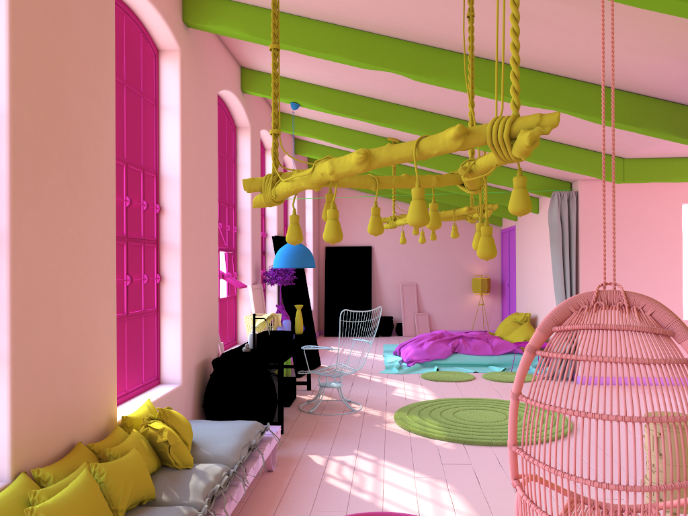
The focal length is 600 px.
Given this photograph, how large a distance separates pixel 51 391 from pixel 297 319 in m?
4.82

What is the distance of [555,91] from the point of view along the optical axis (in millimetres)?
4922

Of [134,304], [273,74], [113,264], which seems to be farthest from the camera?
[134,304]

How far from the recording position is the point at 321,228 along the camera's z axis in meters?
14.9

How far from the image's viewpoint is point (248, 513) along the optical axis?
4.14 metres

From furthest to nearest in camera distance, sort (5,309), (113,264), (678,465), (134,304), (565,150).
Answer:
(565,150) → (134,304) → (113,264) → (5,309) → (678,465)

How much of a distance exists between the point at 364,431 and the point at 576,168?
12.6 ft

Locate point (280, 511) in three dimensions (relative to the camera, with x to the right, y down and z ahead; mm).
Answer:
(-444, 1725, 4166)

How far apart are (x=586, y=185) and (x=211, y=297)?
5632mm

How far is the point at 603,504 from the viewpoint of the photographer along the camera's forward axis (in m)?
2.27

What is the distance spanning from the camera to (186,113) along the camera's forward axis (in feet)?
17.2

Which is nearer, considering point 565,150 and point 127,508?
point 127,508

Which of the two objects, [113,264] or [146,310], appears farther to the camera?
[146,310]

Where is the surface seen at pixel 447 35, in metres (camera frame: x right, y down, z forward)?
(0.82, -1.81, 4.69)

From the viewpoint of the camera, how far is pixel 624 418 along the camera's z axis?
225 centimetres

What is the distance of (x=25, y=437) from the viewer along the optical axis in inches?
115

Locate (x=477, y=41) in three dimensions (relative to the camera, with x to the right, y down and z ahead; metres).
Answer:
(1.05, -1.75, 4.67)

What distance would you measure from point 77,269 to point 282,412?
3.20m

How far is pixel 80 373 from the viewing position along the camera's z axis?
3443 millimetres

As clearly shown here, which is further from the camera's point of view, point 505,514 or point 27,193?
point 505,514

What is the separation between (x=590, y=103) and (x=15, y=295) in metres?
4.39

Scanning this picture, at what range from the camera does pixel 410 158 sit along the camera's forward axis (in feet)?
8.67

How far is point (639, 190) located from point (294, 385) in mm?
5553
